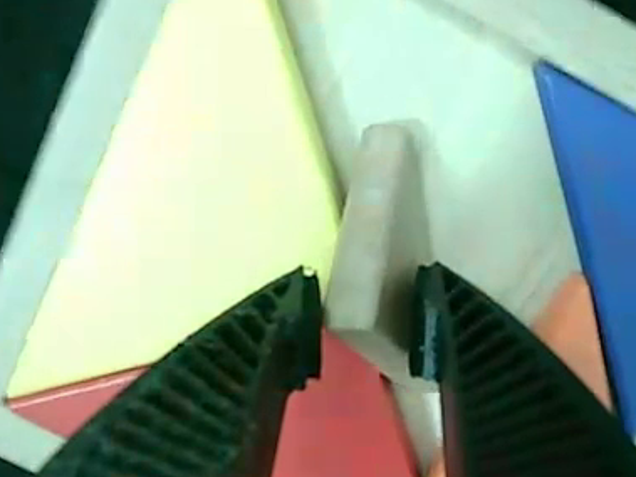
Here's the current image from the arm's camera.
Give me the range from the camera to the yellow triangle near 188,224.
Roughly 0.135 m.
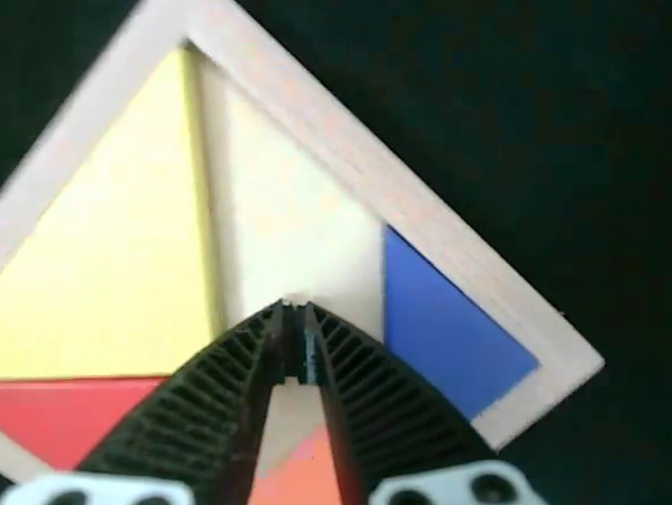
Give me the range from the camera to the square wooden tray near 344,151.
Roughly 0.116 m.
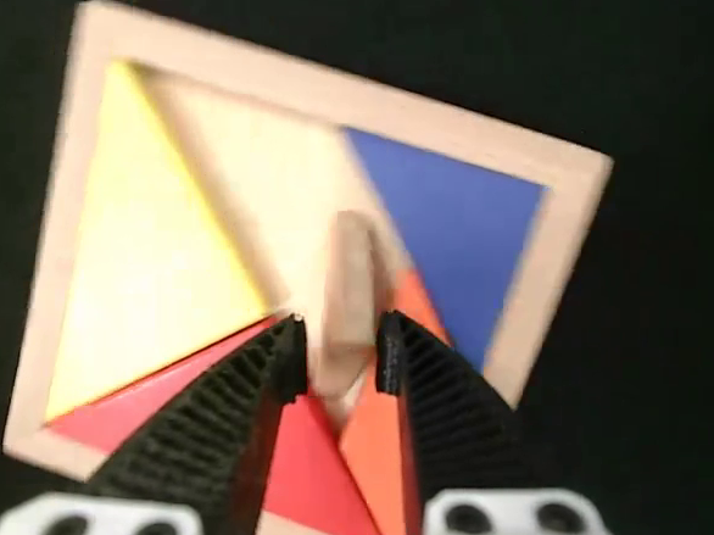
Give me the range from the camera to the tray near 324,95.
Roughly 0.132 m.
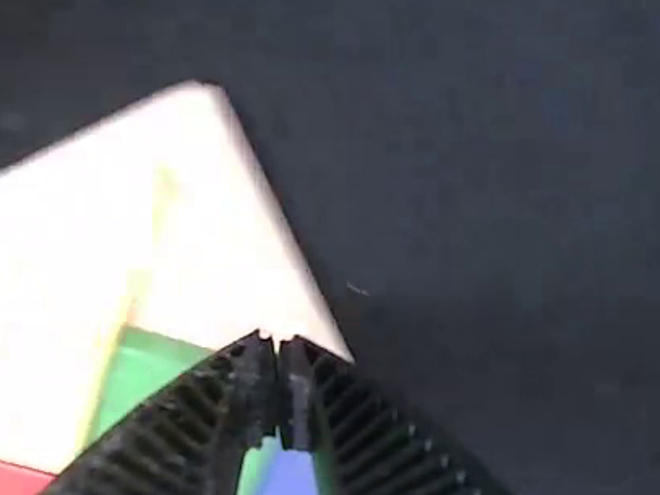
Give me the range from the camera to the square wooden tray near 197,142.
Roughly 0.134 m.
